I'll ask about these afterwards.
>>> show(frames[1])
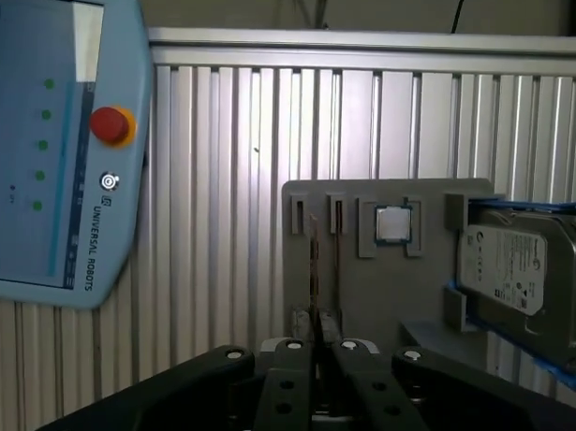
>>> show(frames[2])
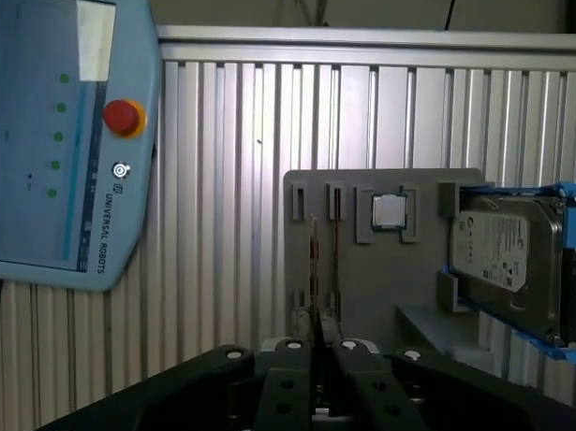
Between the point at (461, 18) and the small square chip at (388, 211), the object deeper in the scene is the point at (461, 18).
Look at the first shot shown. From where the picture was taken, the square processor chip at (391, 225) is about 35.3 centimetres away.
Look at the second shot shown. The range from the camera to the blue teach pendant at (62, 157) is 35.6 centimetres.
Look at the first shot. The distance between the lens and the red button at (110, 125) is 31.1 centimetres.
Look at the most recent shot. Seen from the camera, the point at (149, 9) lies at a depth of 34.8 centimetres.
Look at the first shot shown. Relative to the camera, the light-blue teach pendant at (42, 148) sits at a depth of 33.4 centimetres.
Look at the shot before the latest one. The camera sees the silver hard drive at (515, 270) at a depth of 27.7 centimetres.
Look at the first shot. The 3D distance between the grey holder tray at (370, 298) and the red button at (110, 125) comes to 28.7 centimetres.
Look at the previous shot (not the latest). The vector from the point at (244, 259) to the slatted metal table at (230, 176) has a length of 8.4 centimetres.
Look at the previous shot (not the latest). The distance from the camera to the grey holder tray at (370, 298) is 36.9 centimetres.
